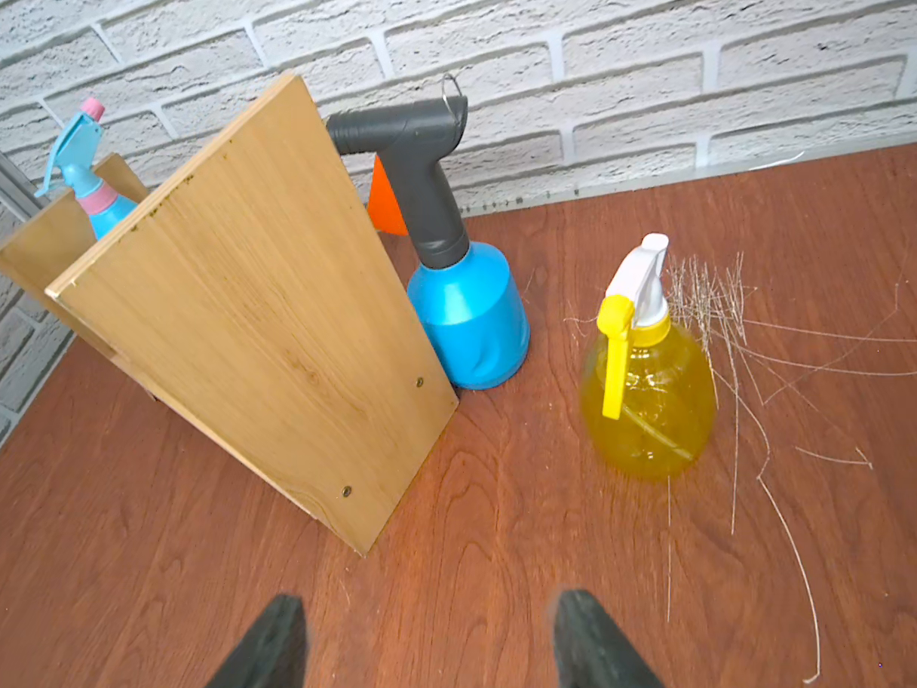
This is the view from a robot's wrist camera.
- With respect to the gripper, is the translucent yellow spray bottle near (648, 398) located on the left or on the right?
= right
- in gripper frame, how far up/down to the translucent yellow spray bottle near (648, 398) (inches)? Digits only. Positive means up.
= -3.6
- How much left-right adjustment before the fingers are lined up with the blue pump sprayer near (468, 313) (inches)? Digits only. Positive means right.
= +0.9
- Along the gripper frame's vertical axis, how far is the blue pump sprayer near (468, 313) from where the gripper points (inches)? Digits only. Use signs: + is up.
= -3.1
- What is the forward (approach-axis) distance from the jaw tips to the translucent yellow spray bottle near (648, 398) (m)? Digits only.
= 0.213
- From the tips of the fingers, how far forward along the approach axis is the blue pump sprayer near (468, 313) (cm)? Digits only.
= 30.7
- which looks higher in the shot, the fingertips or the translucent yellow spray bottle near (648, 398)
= the translucent yellow spray bottle near (648, 398)
